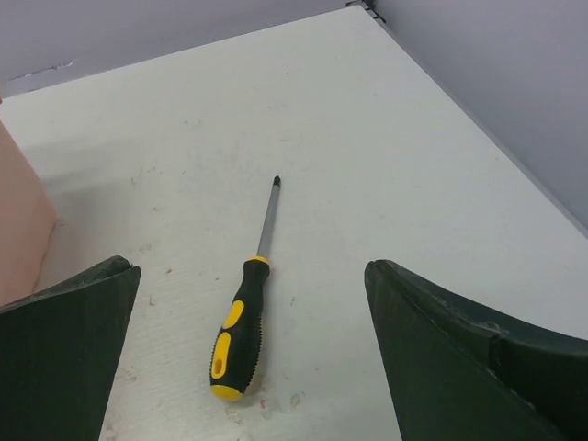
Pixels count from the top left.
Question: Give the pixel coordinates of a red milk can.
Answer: can't see any red milk can

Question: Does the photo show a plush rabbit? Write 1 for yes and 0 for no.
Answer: 0

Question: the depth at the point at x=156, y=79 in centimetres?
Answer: ~50.0 cm

